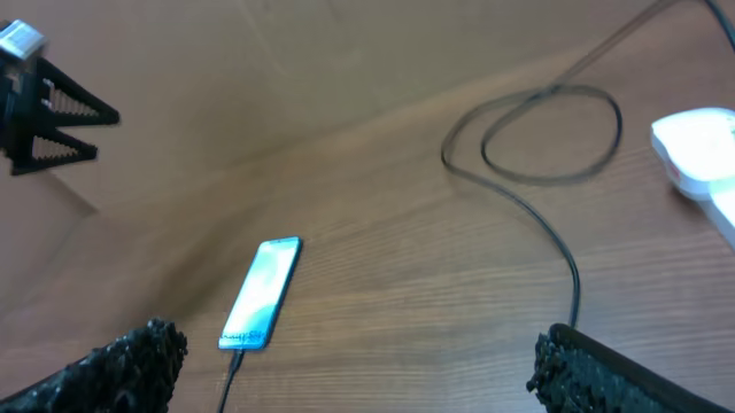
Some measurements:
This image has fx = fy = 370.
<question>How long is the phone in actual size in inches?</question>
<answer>6.2</answer>
